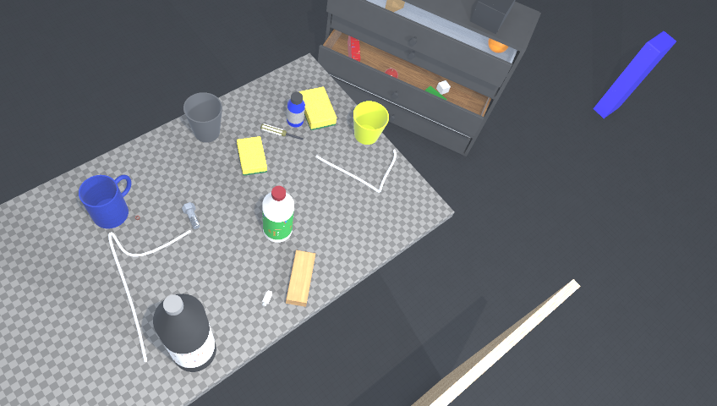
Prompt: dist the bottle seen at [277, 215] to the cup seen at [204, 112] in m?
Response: around 0.39 m

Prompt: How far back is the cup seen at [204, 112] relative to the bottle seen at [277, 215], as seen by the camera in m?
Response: around 0.21 m

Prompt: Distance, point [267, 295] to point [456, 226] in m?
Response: around 1.37 m

